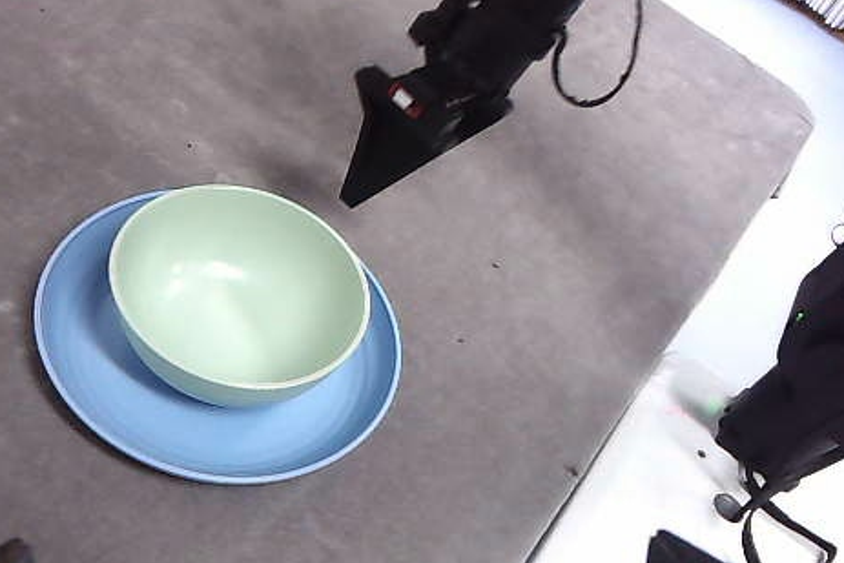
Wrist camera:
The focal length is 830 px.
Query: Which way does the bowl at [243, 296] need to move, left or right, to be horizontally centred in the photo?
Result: right
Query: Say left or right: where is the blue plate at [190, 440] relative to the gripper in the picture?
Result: left
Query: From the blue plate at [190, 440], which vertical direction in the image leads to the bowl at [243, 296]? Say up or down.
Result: up
